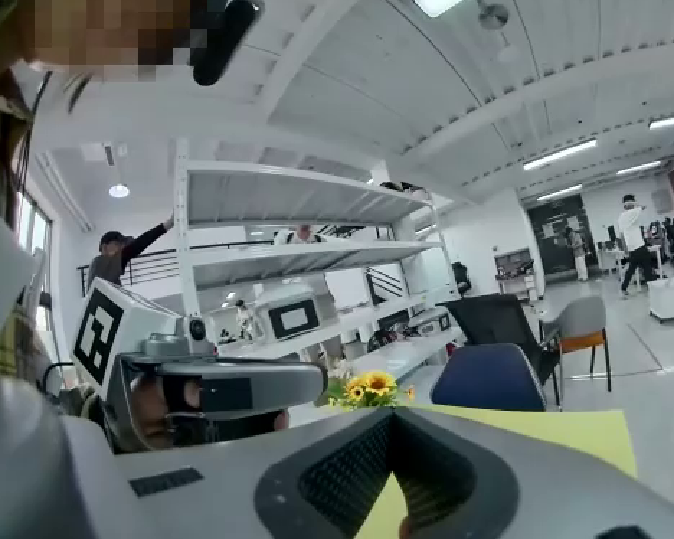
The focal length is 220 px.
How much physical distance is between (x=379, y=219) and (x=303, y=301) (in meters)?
1.451

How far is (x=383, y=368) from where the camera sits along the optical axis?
1.313m

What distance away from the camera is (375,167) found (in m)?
2.598

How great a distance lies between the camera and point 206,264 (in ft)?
2.739

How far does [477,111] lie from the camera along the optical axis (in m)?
1.917

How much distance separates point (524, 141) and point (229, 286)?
430.8 cm

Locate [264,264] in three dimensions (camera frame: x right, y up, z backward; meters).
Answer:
(-0.391, 0.031, -1.198)

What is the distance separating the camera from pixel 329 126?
216.3cm

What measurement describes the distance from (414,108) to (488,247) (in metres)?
3.686

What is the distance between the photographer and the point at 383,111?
205.9 cm

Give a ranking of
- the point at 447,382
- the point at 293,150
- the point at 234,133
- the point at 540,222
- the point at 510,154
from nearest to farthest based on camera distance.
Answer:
the point at 447,382 → the point at 234,133 → the point at 293,150 → the point at 510,154 → the point at 540,222

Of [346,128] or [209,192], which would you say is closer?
[209,192]

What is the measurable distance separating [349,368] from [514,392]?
2.436 feet

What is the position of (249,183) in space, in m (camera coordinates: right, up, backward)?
(-0.471, 0.455, -1.160)

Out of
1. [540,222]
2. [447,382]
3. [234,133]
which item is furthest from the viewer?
[540,222]

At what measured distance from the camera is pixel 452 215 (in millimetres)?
4845

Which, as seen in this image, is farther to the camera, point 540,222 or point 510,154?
point 540,222

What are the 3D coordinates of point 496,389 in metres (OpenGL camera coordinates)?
(0.534, -0.411, -0.543)

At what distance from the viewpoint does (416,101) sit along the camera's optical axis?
1913 millimetres

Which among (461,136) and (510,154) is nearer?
(461,136)

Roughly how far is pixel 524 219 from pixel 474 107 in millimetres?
3285

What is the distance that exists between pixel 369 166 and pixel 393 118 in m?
0.622

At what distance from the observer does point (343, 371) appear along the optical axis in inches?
38.82
